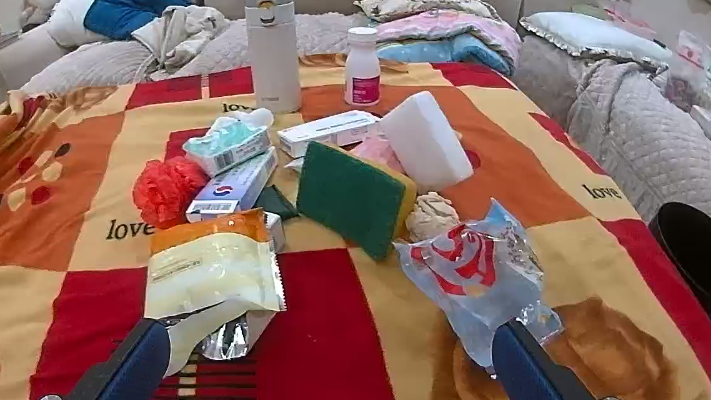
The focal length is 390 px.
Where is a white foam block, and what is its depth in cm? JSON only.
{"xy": [430, 142], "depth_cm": 32.6}
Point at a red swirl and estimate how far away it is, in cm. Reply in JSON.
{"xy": [473, 274], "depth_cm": 22.7}
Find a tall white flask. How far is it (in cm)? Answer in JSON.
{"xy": [270, 52], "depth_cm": 45.1}
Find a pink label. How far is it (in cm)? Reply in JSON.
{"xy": [365, 89], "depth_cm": 50.6}
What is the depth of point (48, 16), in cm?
139.2
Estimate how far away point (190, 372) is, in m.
0.23
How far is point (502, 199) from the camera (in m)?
0.36
